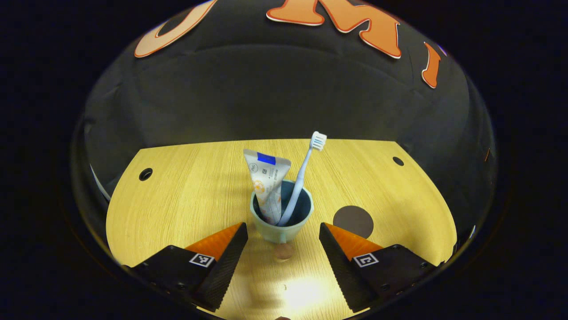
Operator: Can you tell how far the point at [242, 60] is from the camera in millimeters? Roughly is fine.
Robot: 235
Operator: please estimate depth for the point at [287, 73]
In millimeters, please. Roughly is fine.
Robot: 279
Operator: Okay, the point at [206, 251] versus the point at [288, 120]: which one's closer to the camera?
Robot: point at [206, 251]
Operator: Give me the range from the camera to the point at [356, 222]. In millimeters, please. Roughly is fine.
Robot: 233
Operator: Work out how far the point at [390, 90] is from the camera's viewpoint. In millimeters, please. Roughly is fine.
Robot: 321
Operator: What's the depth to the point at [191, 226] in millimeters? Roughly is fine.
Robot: 195
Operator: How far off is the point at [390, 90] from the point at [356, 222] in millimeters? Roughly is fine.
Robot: 473
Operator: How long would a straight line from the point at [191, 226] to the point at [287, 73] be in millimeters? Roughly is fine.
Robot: 426
